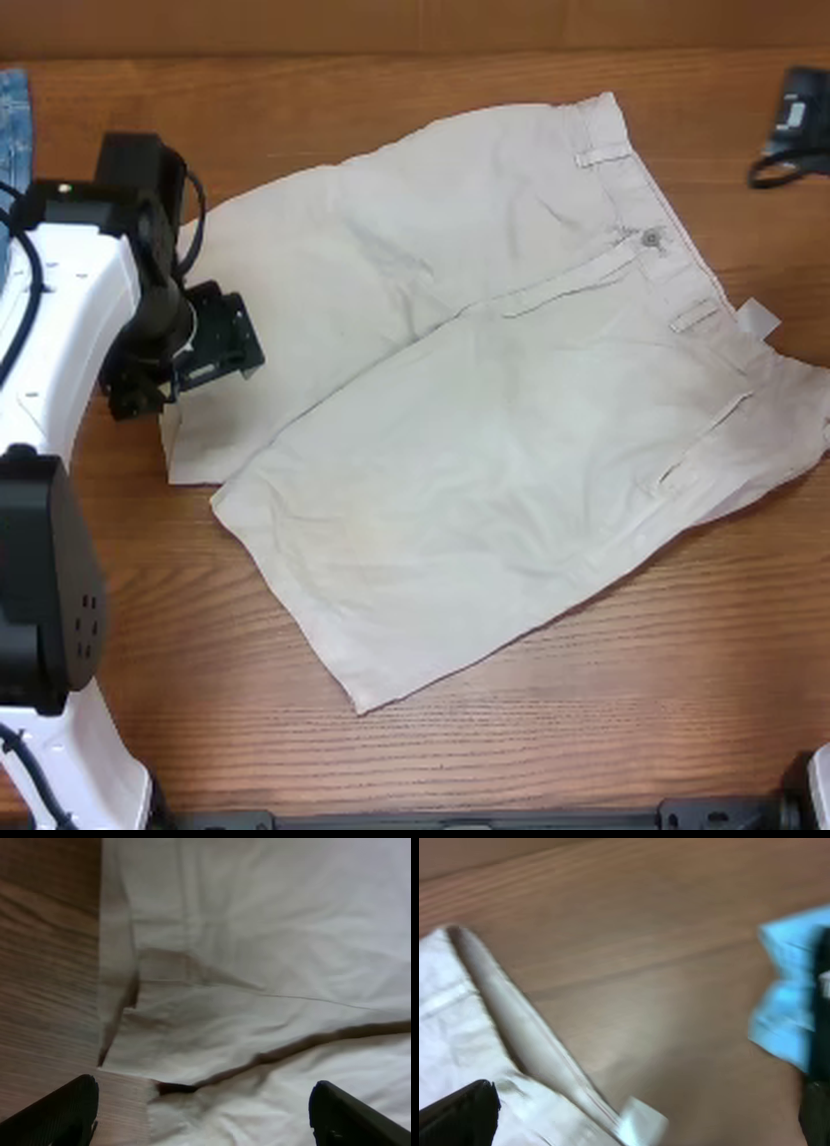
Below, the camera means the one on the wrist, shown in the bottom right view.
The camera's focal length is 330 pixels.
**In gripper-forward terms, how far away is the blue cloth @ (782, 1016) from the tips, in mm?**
Still 190 millimeters.

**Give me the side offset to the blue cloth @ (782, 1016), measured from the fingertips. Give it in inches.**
Looks like 4.9 inches to the right.

